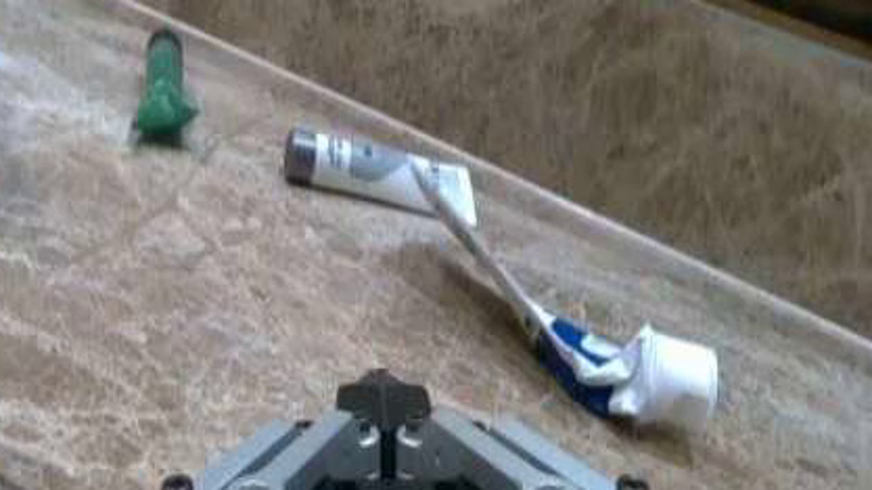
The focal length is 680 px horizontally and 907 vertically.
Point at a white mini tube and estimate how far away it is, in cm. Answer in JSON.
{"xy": [364, 168], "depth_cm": 37.9}
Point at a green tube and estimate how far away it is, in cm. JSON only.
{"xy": [164, 114], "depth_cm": 36.6}
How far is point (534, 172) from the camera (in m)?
0.484
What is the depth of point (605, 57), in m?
0.455
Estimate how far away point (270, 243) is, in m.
0.318
